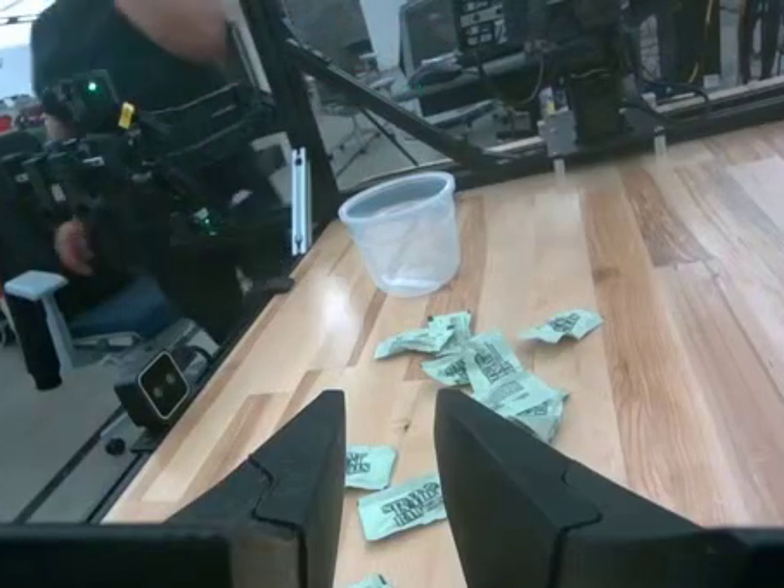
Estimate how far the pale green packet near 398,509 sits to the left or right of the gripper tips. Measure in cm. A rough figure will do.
2 right
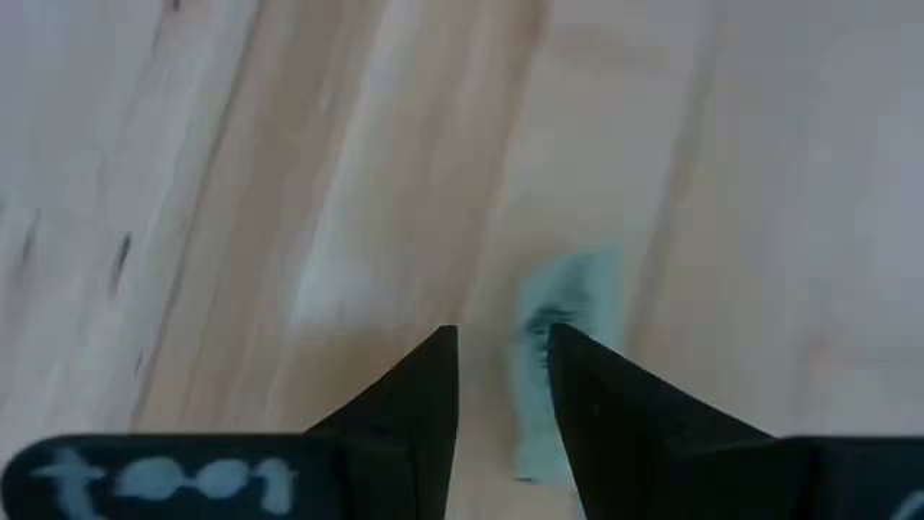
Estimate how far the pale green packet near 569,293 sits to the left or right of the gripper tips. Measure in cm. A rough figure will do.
2 right
